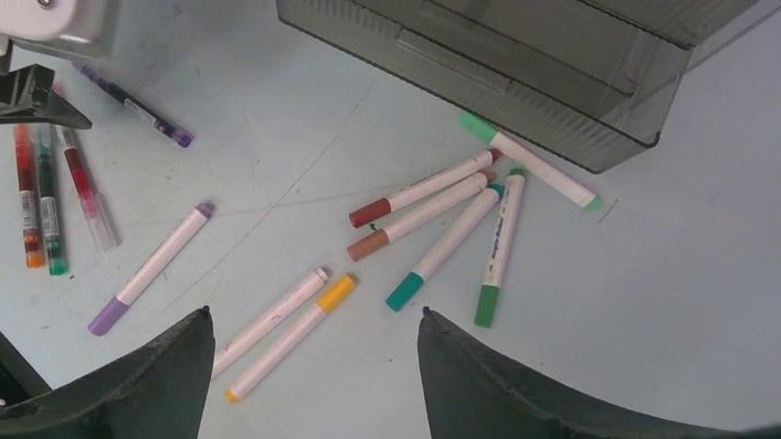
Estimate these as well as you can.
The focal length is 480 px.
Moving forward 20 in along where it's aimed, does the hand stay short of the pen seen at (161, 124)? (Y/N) N
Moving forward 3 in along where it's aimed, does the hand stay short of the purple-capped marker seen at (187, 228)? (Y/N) Y
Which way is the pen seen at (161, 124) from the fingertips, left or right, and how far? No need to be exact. left 12 cm
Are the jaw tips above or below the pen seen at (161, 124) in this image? below
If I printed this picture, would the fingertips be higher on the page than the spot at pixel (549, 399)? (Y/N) Y
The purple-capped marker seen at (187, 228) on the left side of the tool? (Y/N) Y
